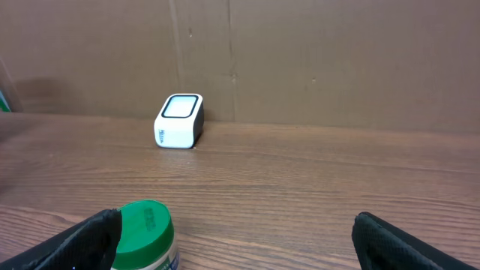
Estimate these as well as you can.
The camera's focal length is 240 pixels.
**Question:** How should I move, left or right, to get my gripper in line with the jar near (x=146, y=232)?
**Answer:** left

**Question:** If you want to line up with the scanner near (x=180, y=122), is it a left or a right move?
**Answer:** left

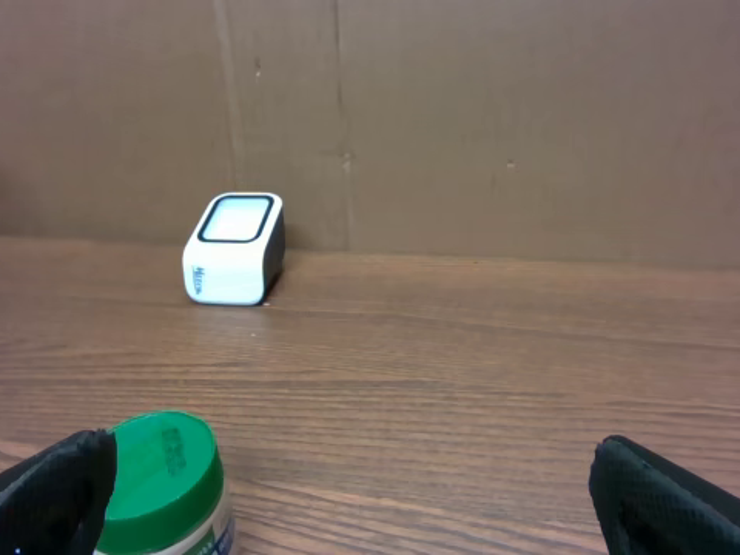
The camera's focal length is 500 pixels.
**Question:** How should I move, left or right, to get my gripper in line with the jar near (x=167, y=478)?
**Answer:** left

